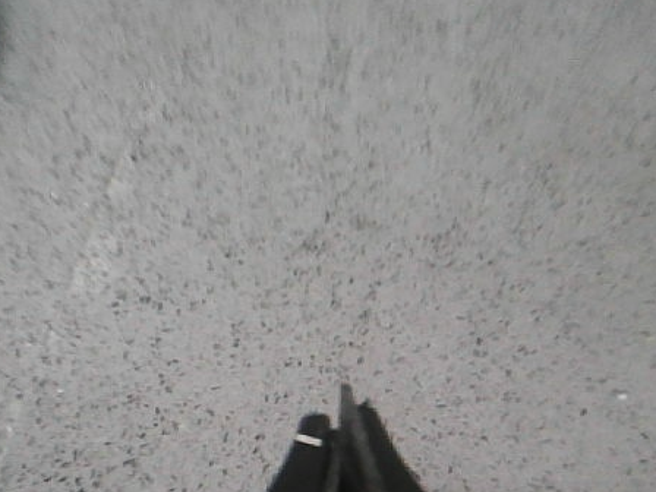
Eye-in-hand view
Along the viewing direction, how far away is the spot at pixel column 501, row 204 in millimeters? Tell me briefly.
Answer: Roughly 287 millimetres from the viewpoint.
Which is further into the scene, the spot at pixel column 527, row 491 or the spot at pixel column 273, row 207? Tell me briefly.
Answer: The spot at pixel column 273, row 207 is deeper.
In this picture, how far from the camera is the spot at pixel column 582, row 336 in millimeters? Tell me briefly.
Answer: Approximately 256 millimetres.
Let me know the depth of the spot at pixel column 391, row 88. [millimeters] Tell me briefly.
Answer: Depth: 320 millimetres.
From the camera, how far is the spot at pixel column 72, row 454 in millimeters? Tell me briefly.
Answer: I'd say 229 millimetres.
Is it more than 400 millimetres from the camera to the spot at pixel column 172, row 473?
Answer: Nope
